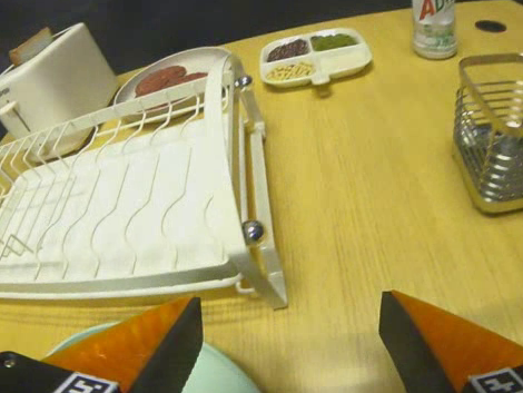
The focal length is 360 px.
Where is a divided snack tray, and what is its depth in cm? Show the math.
Pixel: (317, 58)
Edge pixels: (260, 69), (370, 49)
Size in pixels = √((370 − 260)² + (69 − 49)²) = 112 px
Physical size ≈ 15.6 cm
Distance = focal length × physical size / size in pixels = 360 × 15.6 / 112 = 50.1 cm
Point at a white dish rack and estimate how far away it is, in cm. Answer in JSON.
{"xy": [107, 213], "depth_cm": 33.3}
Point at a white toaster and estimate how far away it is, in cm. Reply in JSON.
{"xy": [52, 80], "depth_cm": 41.9}
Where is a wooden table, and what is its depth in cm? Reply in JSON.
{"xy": [374, 213], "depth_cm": 27.3}
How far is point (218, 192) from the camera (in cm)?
16.6
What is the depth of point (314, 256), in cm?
25.3
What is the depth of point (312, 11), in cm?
74.6
